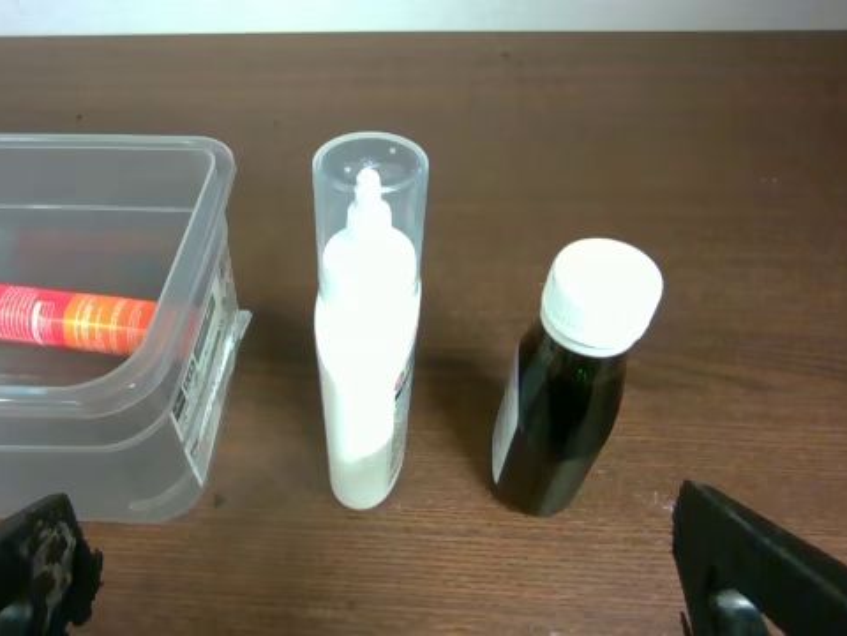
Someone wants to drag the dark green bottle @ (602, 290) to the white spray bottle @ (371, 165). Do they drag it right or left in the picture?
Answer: left
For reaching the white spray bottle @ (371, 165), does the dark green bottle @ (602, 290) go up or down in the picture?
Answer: up
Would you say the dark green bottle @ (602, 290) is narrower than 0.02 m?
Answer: no
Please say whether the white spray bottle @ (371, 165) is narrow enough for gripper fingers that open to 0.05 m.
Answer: yes
